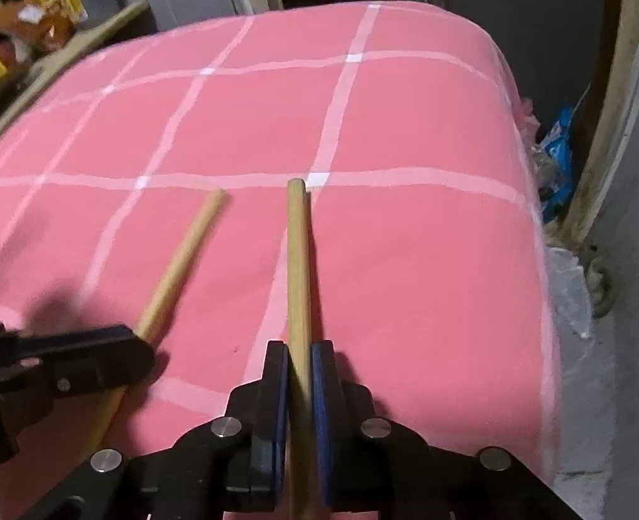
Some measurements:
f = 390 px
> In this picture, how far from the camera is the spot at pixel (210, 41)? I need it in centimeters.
Around 28.7 cm.
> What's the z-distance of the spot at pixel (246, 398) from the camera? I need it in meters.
Around 0.094 m.
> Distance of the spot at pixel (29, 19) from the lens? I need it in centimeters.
Around 49.5 cm.
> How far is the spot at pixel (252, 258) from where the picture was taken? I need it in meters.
Around 0.160 m.
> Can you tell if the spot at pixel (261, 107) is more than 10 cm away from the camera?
Yep.
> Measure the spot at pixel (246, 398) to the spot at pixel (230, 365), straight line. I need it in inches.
Around 1.8 in.
